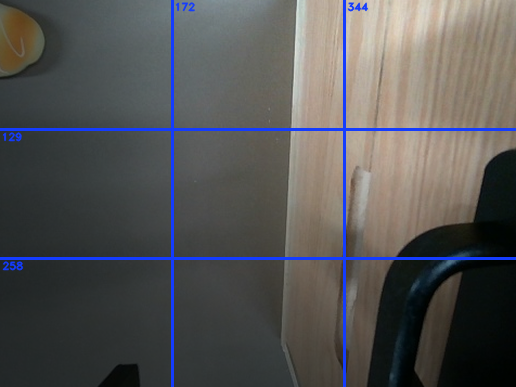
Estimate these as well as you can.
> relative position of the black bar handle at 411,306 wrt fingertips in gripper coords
right: 4.1 centimetres; up: 3.9 centimetres; back: 5.3 centimetres
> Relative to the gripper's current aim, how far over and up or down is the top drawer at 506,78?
right: 6.9 centimetres; up: 9.6 centimetres
